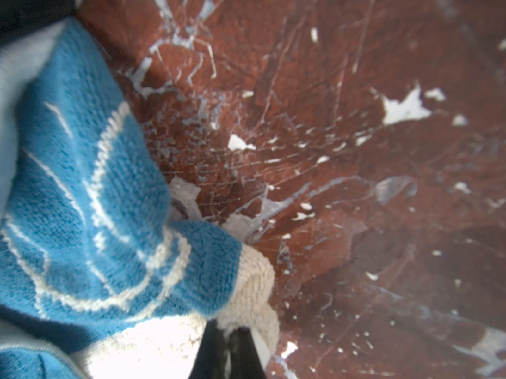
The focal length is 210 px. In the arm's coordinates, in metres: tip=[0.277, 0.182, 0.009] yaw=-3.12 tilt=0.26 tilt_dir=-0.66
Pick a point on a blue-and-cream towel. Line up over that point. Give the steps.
Blue-and-cream towel: pixel (40, 249)
Where the gripper would land: (223, 307)
Error right in the picture ≈ -0.066 m
Error up in the picture ≈ 0.032 m
Picture right, in the arm's axes = (cos(yaw), sin(yaw)) = (cos(-3.12), sin(-3.12)) = (-1.000, -0.022)
Picture up, in the arm's axes = (-sin(yaw), cos(yaw)) = (0.022, -1.000)
Move = error right · picture right + error up · picture up = -0.066 · (-1.000, -0.022) + 0.032 · (0.022, -1.000) = (0.067, -0.031) m
Goal = tip + move = (0.277, 0.182) + (0.067, -0.031) = (0.344, 0.151) m
Distance to move = √(0.067² + (-0.031)²) = 0.074 m
Lined up already (within 0.02 m)? 0.074 ≥ 0.02, so no
